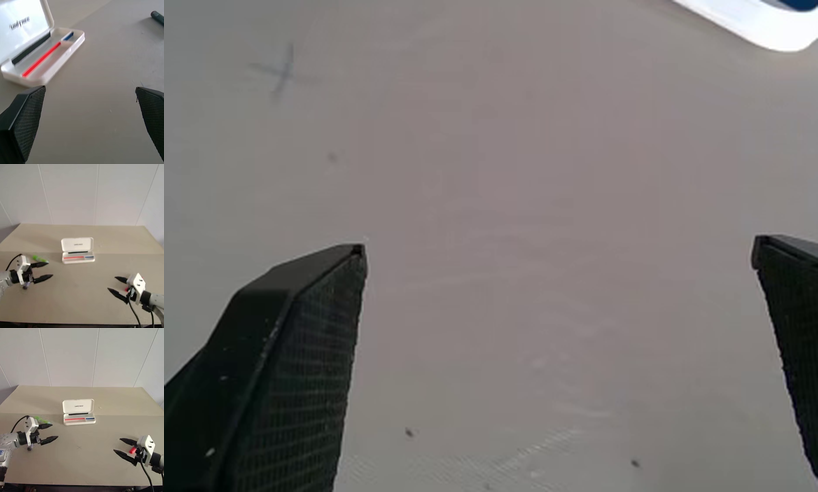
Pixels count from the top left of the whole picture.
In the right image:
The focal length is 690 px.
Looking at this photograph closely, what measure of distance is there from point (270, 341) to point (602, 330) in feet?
0.43

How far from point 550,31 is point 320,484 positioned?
0.725 ft

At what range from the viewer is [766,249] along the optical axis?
0.10m

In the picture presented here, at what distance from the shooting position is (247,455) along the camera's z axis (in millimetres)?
64

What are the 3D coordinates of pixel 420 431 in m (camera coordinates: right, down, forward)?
(-0.017, 0.045, 0.173)

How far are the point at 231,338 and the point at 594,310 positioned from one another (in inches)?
5.32

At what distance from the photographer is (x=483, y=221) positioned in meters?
0.21

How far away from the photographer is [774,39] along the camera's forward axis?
0.26m

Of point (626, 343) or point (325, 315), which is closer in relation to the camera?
point (325, 315)

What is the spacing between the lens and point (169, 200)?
0.21 metres

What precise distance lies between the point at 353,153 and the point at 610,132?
3.44 inches

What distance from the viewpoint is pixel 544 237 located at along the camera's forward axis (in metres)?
0.21

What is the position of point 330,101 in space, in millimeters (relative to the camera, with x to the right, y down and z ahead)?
(-56, -51, 240)

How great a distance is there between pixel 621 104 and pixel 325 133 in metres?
0.10

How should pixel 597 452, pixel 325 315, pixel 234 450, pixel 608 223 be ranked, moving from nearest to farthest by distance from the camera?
pixel 234 450 < pixel 325 315 < pixel 597 452 < pixel 608 223

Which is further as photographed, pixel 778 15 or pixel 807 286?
pixel 778 15

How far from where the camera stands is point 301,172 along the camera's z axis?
0.725 ft

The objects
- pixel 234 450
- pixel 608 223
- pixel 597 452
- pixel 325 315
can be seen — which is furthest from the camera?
pixel 608 223

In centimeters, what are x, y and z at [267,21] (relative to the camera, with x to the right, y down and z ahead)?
(-8.7, -8.8, 26.5)

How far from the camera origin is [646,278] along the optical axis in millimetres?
202

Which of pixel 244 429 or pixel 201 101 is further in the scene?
pixel 201 101

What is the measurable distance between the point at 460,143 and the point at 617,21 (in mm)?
95

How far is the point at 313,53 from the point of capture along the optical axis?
0.25 m
